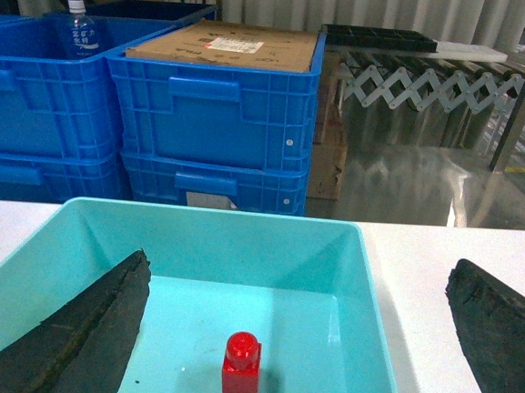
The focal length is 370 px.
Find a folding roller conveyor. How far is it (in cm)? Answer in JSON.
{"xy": [414, 88], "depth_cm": 142.0}
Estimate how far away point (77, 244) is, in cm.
40.0
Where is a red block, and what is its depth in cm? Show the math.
Location: (241, 366)
Opposite edges: (223, 361), (259, 364)
Size in the image = √((259 - 223)² + (364 - 361)²) = 36 px
Physical size ≈ 3.1 cm
Distance = focal length · physical size / size in the image = 370 · 3.1 / 36 = 31.9 cm
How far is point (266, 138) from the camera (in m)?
0.561
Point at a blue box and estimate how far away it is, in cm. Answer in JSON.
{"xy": [333, 275], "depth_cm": 41.1}
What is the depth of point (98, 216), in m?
0.403
